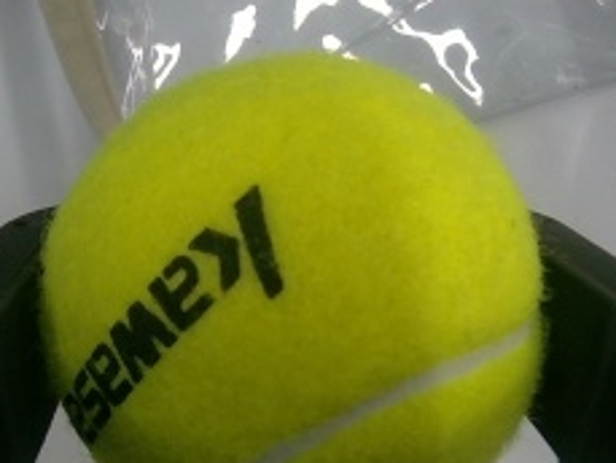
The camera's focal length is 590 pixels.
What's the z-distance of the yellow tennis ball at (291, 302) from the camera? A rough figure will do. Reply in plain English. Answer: Measured from the camera, the yellow tennis ball at (291, 302) is 62 mm away.
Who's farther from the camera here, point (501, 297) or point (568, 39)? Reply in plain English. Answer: In this photo, of point (501, 297) and point (568, 39), the more distant one is point (568, 39).
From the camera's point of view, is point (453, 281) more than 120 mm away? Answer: no
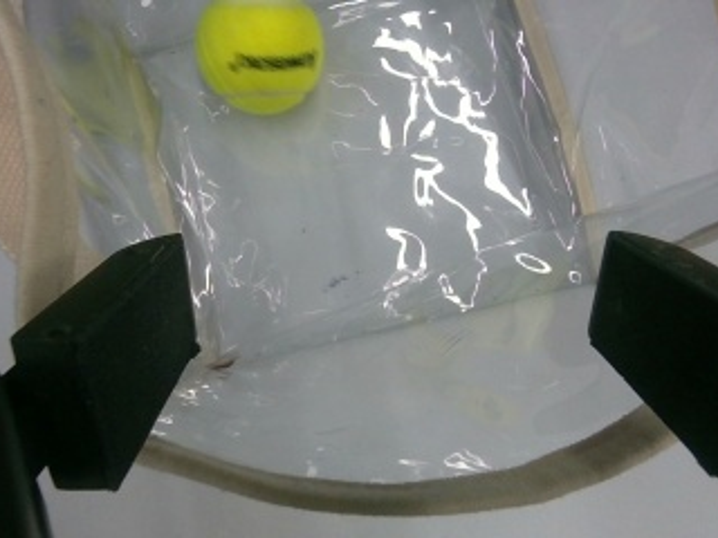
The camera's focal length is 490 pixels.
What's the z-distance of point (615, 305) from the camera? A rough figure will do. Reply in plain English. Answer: Measured from the camera, point (615, 305) is 94 mm away.
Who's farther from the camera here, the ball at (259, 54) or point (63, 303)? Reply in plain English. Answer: In this photo, of the ball at (259, 54) and point (63, 303), the more distant one is the ball at (259, 54).
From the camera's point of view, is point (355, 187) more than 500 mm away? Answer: no
